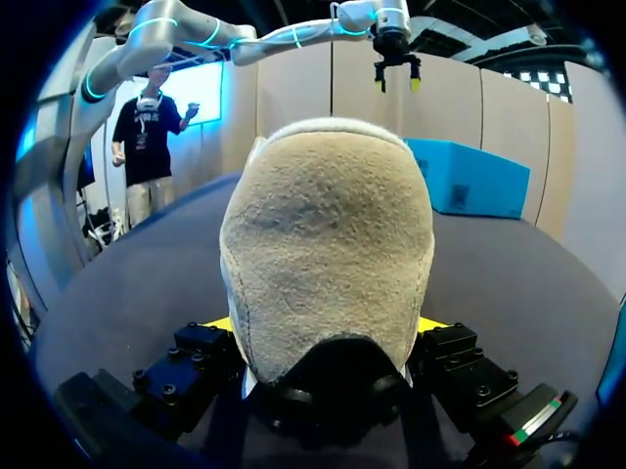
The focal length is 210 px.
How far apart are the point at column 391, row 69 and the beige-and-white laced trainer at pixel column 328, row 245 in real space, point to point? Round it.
About 199 centimetres
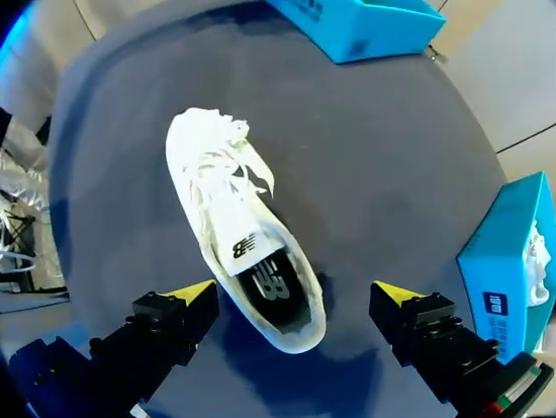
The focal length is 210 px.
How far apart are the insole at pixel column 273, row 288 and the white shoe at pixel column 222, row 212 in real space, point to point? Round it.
About 8 centimetres
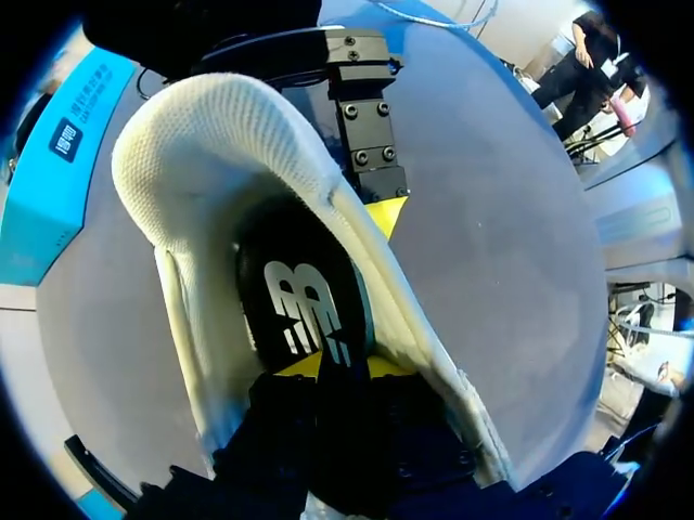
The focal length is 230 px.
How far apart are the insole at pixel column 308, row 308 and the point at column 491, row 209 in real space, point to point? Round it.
About 16 centimetres
